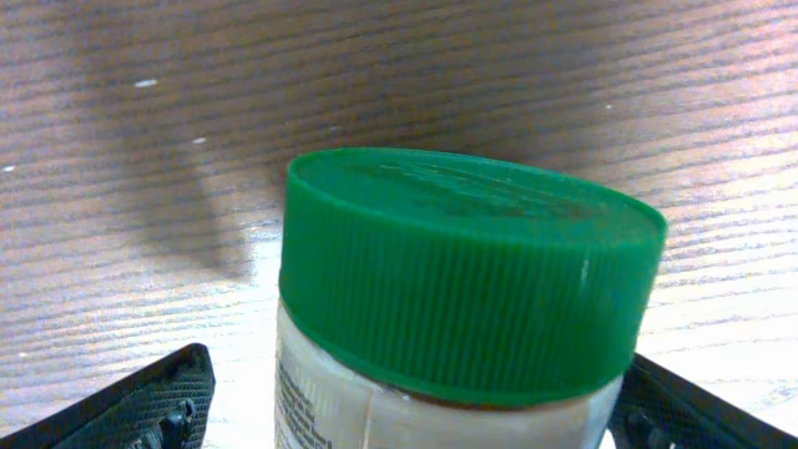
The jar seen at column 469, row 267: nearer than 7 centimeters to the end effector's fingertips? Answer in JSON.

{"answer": true}

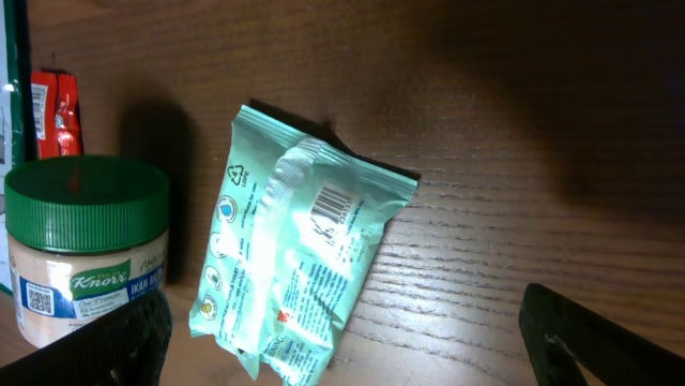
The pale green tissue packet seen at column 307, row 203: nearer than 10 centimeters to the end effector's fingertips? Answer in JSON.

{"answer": true}

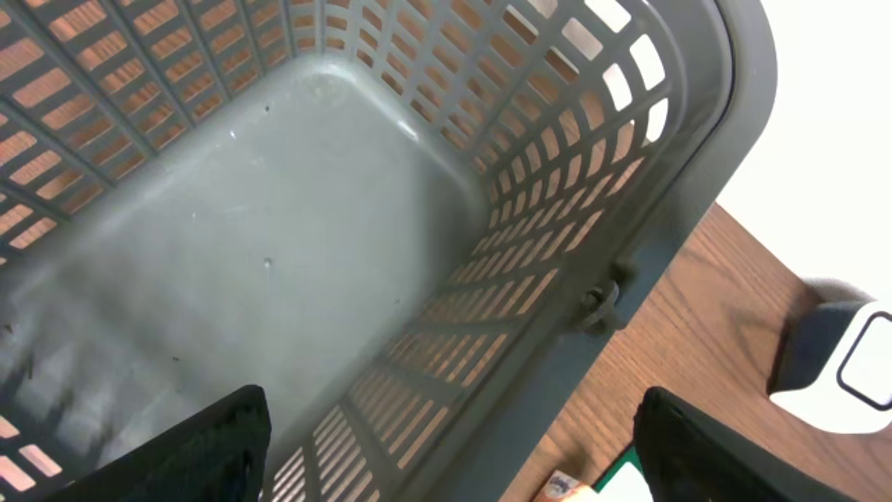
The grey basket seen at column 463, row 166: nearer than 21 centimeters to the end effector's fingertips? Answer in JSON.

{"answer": false}

